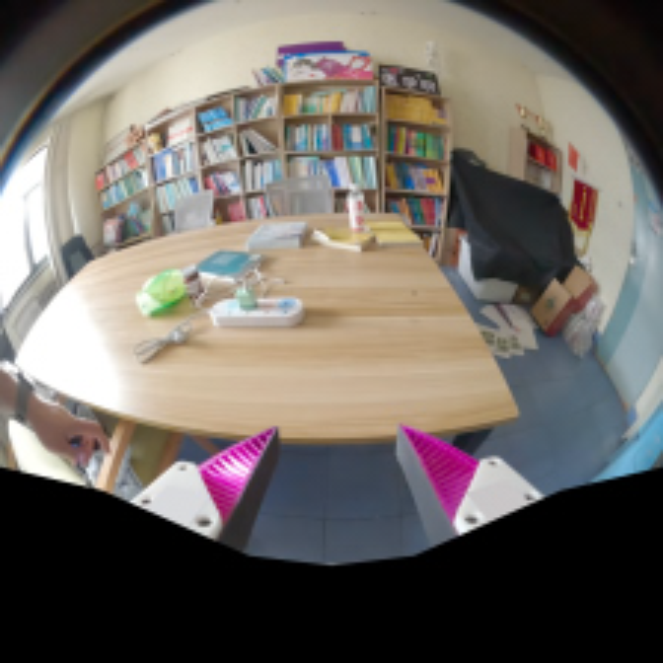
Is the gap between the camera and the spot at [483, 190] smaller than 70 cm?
no
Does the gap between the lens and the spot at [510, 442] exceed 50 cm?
yes
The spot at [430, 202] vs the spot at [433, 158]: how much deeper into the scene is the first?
29.0 cm
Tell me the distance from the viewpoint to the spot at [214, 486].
8.4 cm
